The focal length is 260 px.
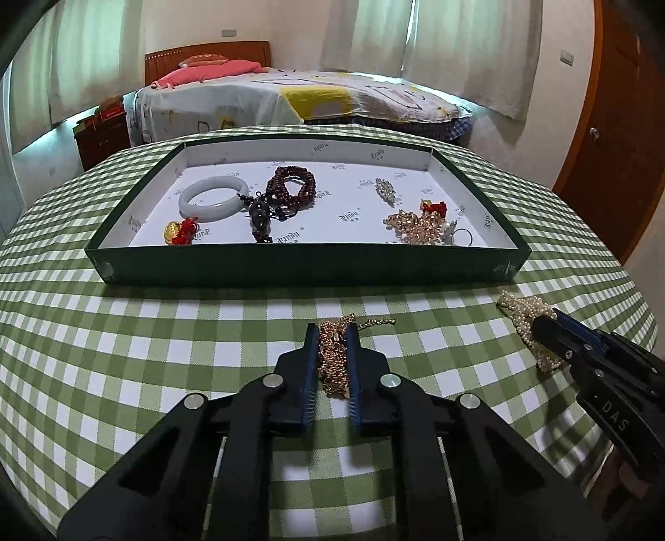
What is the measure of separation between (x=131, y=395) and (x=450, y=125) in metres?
1.57

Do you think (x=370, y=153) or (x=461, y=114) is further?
(x=461, y=114)

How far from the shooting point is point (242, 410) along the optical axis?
61 millimetres

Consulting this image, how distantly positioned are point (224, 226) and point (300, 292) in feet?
0.30

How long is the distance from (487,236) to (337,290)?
0.522 feet

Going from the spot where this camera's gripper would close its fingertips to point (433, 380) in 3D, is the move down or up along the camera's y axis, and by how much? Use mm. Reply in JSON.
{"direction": "down", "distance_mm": 25}

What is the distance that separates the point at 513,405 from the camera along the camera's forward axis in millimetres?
106

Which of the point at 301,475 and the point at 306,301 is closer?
the point at 301,475

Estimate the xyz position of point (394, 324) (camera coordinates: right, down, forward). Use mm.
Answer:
(36, 33, 144)

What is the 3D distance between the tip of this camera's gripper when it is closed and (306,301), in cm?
2.9

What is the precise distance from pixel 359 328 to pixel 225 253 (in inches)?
3.30

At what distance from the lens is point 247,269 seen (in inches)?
5.50

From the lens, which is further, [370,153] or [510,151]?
[510,151]

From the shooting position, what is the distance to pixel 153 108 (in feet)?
3.27

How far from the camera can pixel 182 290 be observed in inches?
5.67

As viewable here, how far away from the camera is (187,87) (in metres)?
0.75

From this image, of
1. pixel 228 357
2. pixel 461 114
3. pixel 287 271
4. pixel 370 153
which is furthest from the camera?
pixel 461 114

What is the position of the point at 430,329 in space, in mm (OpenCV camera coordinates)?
(59, 37, 143)

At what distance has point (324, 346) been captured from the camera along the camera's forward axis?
125 millimetres

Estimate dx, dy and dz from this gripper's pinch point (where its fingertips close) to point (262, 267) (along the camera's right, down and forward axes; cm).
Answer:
(-3.9, -3.5, 0.9)

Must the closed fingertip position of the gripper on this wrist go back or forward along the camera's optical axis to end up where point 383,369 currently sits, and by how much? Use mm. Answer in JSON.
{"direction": "back", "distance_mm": 43}

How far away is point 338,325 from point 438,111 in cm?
131.2

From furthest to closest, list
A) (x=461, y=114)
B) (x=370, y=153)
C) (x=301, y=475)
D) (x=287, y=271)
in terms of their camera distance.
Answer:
(x=461, y=114) → (x=370, y=153) → (x=287, y=271) → (x=301, y=475)

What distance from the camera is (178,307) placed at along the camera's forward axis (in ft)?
0.44

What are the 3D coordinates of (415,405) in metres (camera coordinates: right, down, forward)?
(0.024, 0.040, 0.065)

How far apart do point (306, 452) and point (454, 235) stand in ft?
0.68

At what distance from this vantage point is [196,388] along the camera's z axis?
0.10 metres
